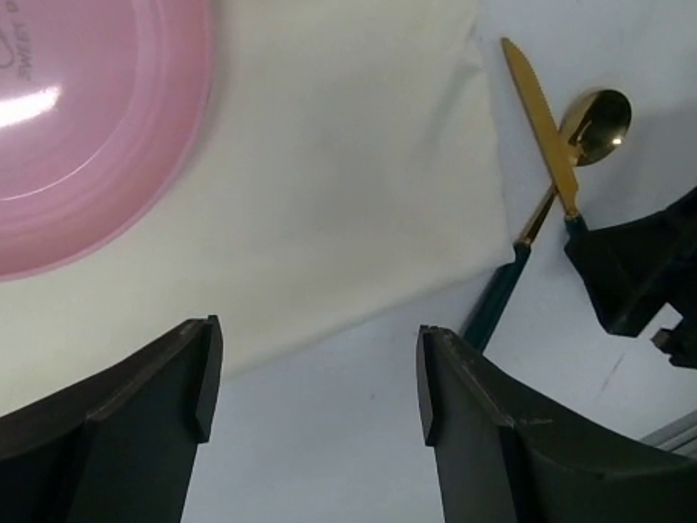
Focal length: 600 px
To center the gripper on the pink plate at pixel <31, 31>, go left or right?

Left.

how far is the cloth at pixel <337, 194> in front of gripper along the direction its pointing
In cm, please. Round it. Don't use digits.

Fifteen centimetres.

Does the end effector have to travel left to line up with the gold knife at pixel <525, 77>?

No.

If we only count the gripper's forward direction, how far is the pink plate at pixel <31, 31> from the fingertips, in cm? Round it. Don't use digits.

Fifteen centimetres.

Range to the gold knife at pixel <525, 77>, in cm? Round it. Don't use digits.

Thirty-three centimetres.

